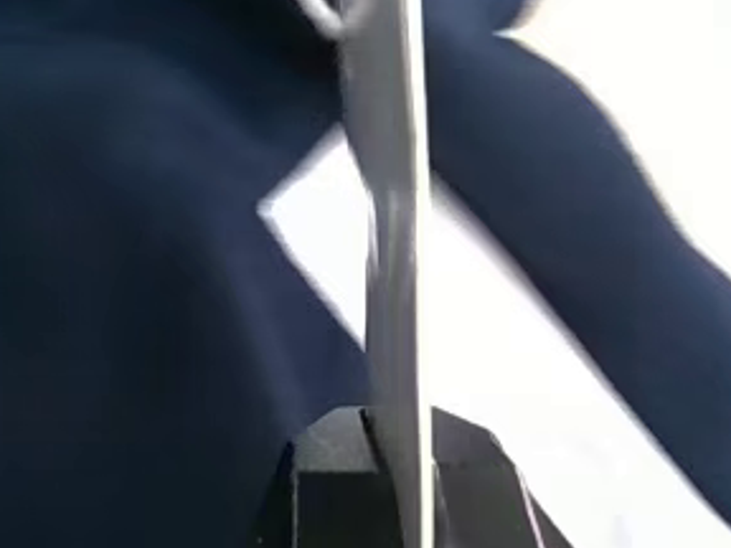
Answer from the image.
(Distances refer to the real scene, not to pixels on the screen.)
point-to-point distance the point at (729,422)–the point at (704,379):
0.9 cm.
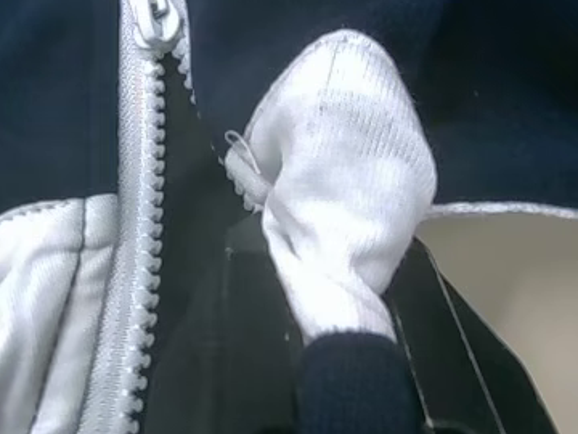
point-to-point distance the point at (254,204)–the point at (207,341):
2.8 cm.
